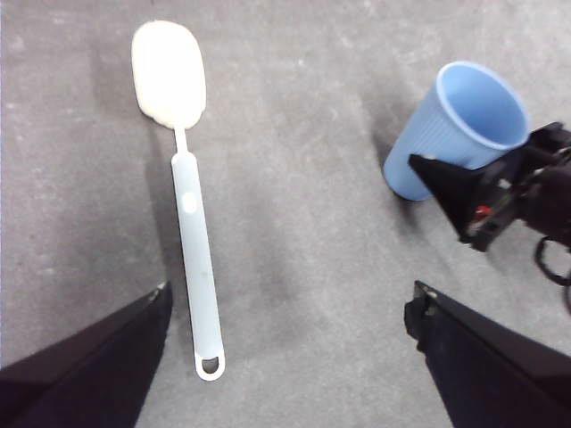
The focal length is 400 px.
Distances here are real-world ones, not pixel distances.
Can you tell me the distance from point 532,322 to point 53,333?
15.34 inches

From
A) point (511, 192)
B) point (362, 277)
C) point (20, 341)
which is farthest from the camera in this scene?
point (362, 277)

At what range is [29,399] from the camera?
2.76 inches

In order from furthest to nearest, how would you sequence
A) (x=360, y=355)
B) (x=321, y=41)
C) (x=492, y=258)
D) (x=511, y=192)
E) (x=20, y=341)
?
(x=321, y=41), (x=492, y=258), (x=360, y=355), (x=511, y=192), (x=20, y=341)

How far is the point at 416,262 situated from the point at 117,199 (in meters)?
0.255

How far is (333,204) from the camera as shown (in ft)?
1.191

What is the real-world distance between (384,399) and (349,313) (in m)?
0.066

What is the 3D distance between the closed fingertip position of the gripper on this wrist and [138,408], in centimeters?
5.4

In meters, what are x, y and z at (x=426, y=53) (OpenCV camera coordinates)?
(0.167, -0.199, 0.504)

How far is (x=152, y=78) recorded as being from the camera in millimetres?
302

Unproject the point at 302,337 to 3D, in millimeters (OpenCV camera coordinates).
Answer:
(7, 91, 301)

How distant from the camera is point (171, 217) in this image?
311 millimetres

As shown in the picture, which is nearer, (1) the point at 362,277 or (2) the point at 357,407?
(2) the point at 357,407

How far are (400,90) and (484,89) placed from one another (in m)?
0.142

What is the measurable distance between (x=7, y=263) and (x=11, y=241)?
0.016 metres

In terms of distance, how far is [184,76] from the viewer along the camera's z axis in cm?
31.1

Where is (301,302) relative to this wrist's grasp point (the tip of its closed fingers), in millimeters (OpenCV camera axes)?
(7, 41, 180)

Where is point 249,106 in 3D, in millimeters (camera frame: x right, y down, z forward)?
(-40, -102, 382)

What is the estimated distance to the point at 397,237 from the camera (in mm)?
370

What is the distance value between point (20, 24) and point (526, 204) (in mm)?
426

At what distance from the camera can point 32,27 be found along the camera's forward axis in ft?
1.133

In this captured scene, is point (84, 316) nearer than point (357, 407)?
Yes

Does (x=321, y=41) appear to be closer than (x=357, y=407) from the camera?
No

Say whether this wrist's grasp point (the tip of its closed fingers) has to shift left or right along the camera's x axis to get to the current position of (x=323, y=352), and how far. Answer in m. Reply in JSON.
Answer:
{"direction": "right", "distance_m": 0.023}

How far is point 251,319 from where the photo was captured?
0.968ft

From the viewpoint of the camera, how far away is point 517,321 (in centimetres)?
37.1

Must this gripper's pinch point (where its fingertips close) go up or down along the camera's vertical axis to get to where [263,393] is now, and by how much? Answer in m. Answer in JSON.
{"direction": "down", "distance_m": 0.095}
